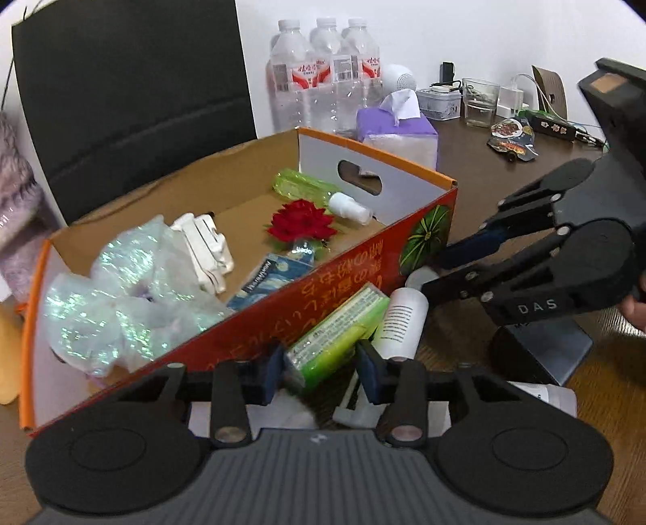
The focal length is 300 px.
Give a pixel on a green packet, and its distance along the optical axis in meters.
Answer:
(335, 335), 0.145 meters

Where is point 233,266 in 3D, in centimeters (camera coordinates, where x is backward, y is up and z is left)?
(-25.3, 0.5, 7.6)

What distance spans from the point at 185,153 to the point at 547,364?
0.369m

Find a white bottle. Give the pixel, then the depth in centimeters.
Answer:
[400,319], 17.4 centimeters

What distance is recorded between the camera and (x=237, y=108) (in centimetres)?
29.4

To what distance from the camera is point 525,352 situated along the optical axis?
0.140 metres

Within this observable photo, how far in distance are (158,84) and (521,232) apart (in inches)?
13.69

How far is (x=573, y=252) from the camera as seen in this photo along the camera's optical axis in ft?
0.341

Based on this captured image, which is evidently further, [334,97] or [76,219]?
[334,97]

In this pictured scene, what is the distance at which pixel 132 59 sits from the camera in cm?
19.7

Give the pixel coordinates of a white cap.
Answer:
[418,279]

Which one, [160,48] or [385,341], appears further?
[160,48]

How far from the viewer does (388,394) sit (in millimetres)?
94

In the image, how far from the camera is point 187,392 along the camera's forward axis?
85 mm

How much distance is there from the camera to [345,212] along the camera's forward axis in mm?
276

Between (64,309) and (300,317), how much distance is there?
150 millimetres

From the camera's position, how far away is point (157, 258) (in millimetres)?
176

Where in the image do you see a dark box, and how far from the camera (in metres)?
(541, 347), 0.138 metres

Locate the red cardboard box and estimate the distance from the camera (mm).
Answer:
[347,279], 168 mm

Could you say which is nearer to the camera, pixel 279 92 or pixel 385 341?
pixel 385 341

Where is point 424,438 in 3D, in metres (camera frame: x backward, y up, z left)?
(-0.057, -0.037, -0.023)

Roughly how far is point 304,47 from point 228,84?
17.5 centimetres
